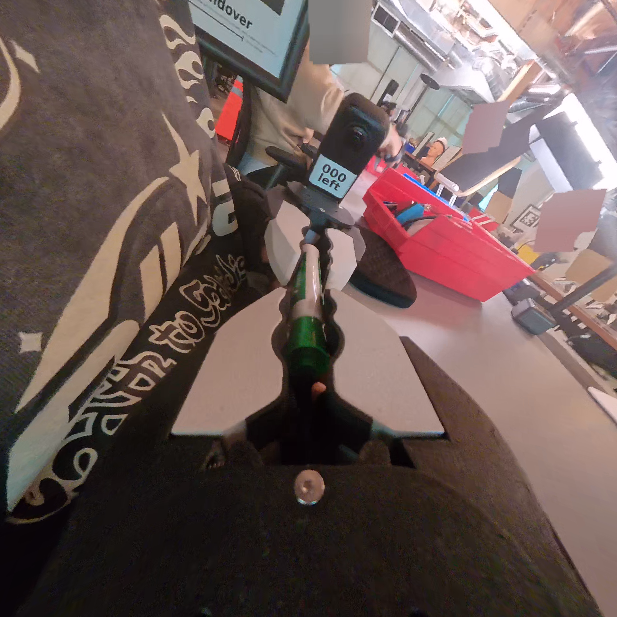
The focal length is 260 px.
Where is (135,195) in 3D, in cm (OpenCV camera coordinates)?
(-7.6, -5.0, 11.4)

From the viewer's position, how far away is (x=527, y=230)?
317.8 cm

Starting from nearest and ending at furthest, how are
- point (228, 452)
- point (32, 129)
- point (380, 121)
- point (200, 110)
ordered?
point (228, 452) < point (32, 129) < point (380, 121) < point (200, 110)

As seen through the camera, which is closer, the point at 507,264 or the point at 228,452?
the point at 228,452

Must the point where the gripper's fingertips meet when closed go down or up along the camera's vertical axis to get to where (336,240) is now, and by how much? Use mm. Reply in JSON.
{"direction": "up", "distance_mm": 46}

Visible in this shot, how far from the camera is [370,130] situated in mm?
207

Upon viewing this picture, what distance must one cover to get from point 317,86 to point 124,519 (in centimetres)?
99.7

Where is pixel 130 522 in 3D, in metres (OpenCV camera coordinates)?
(-0.031, 0.037, 0.045)

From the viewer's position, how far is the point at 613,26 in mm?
3099

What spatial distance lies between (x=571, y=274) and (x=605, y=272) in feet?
2.069

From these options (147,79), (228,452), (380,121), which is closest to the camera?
(228,452)

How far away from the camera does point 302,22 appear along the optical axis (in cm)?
38.8

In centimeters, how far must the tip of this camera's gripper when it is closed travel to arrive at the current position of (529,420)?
32.9

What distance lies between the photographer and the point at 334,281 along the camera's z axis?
0.551 ft

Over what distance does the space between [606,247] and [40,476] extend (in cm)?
251.0

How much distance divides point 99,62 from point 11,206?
0.085 metres

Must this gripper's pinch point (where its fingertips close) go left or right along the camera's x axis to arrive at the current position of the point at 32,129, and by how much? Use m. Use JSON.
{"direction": "left", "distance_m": 0.084}

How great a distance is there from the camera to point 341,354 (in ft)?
0.284

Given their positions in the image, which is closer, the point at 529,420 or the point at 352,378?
the point at 352,378

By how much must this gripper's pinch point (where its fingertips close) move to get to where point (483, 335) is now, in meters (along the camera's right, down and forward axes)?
(0.284, 0.051, 0.275)

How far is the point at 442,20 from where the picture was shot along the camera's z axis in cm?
450.7

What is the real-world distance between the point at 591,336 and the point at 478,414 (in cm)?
217.4

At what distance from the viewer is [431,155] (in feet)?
12.196

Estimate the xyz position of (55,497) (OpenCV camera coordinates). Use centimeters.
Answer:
(-9.8, 7.3, 10.0)

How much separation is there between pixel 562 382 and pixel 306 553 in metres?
0.611

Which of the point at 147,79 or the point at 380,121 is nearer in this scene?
the point at 147,79

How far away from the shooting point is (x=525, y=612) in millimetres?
37
